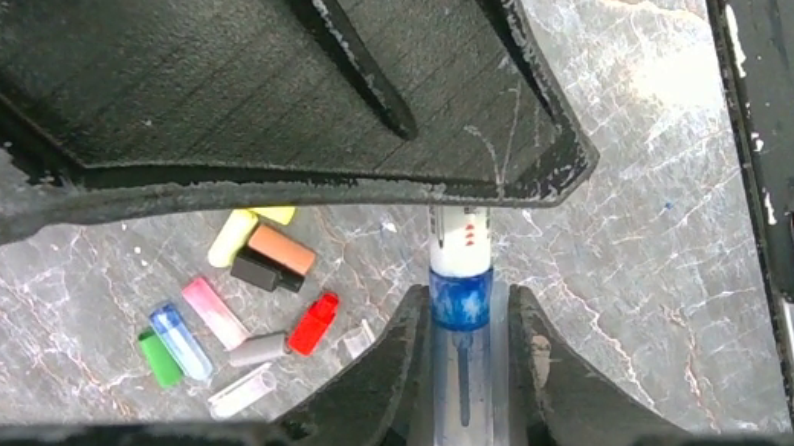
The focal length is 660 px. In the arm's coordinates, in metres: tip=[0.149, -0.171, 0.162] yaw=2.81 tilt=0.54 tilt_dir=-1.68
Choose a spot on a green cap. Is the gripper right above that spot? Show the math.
Green cap: at (159, 358)
Going straight down, the gripper lands at: (473, 298)
Offset right in the image: about -0.187 m
Offset up in the image: about -0.119 m
Image right, in the arm's axes = (cos(yaw), sin(yaw)) = (cos(2.81), sin(2.81)) = (-0.946, 0.326)
Image up, in the arm's axes = (-sin(yaw), cos(yaw)) = (-0.326, -0.946)
Move = offset right * image right + offset up * image up = -0.187 * (-0.946, 0.326) + (-0.119) * (-0.326, -0.946) = (0.216, 0.052) m
New position = tip + move = (0.149, -0.171) + (0.216, 0.052) = (0.365, -0.119) m
Length of the move = sqrt(0.216^2 + 0.052^2) = 0.222 m
Lined up (within 0.02 m)? 0.222 >= 0.02, so no
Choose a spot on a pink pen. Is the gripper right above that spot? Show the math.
Pink pen: at (199, 294)
Going straight down, the gripper lands at: (473, 298)
Offset right in the image: about -0.160 m
Offset up in the image: about -0.083 m
Image right, in the arm's axes = (cos(yaw), sin(yaw)) = (cos(2.81), sin(2.81)) = (-0.946, 0.326)
Image up, in the arm's axes = (-sin(yaw), cos(yaw)) = (-0.326, -0.946)
Move = offset right * image right + offset up * image up = -0.160 * (-0.946, 0.326) + (-0.083) * (-0.326, -0.946) = (0.178, 0.026) m
New position = tip + move = (0.149, -0.171) + (0.178, 0.026) = (0.327, -0.145) m
Length of the move = sqrt(0.178^2 + 0.026^2) = 0.180 m
Lined up (within 0.02 m)? 0.180 >= 0.02, so no
